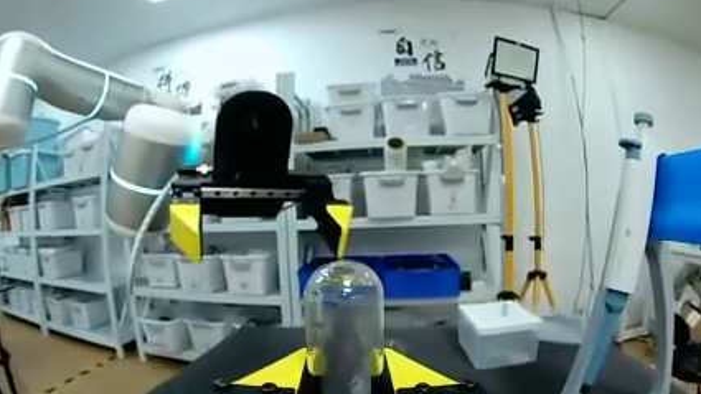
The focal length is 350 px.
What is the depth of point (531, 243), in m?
2.127
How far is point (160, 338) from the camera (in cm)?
199.8
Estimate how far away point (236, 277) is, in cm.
191.0
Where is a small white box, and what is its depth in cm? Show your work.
Location: (391, 192)
Endpoints: (365, 195), (416, 195)
Apparent size = 416 - 365 = 51 px
Real size ≈ 25.5 cm
Depth = focal length × real size / apparent size = 350 × 25.5 / 51 = 175.0 cm
